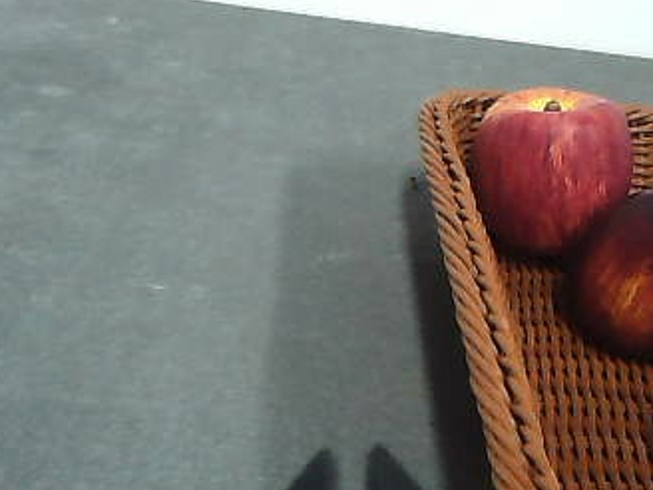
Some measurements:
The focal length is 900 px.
For this image, determine the depth of the red apple at (552, 168). The depth is 0.366m.
What's the additional depth of the spot at (413, 425) compared with the woven basket at (498, 357)? Around 0.060m deeper.
From this vantage point, how far off is the spot at (88, 401)? 0.308m or so.
Between the spot at (108, 287) and the spot at (132, 84), what's closest to the camera? The spot at (108, 287), I think.
depth from camera for the spot at (247, 244) It's about 0.408m away.
Camera distance of the spot at (484, 218)? 0.392m from the camera.
Report the depth value at the spot at (454, 172). Somewhere near 0.356m.
